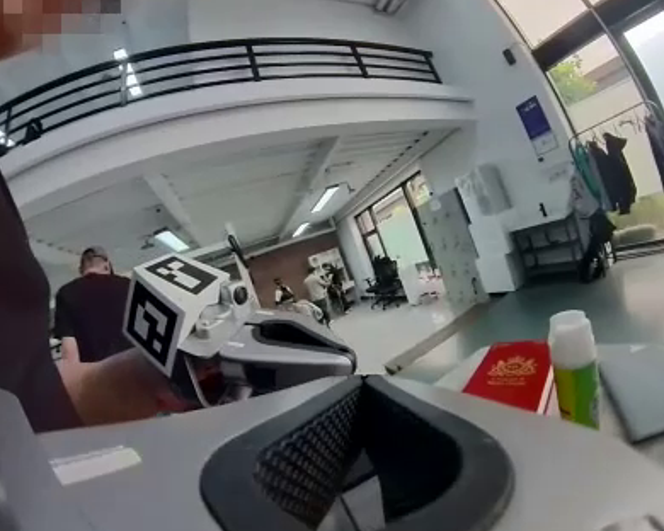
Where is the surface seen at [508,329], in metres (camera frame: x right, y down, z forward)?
(1.624, 0.626, 2.041)

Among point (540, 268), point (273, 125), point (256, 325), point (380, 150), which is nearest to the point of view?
point (256, 325)

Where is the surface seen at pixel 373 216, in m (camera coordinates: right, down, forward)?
(0.887, -1.043, 5.372)

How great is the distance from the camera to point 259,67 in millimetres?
2221

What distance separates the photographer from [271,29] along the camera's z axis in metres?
2.441

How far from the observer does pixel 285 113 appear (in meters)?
2.047

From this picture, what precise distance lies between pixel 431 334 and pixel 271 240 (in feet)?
12.516

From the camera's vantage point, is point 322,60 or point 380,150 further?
point 380,150

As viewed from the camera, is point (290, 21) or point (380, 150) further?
point (380, 150)

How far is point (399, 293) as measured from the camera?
5.288 metres

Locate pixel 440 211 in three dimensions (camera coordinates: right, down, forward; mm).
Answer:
(1613, -800, 3567)

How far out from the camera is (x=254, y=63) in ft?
7.171

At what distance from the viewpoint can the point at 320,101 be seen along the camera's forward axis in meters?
2.155

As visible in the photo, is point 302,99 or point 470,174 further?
point 470,174

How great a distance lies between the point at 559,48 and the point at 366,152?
9.803 ft

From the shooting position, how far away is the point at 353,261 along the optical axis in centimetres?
549.4

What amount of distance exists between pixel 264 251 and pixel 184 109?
12.540 ft

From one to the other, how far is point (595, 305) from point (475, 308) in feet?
4.894

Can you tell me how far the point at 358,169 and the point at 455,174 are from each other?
66.97 inches

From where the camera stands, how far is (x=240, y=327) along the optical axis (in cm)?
22.2

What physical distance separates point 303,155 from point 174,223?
228.8 centimetres

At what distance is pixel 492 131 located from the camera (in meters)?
2.672

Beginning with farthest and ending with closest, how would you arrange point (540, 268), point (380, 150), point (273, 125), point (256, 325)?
1. point (380, 150)
2. point (540, 268)
3. point (273, 125)
4. point (256, 325)
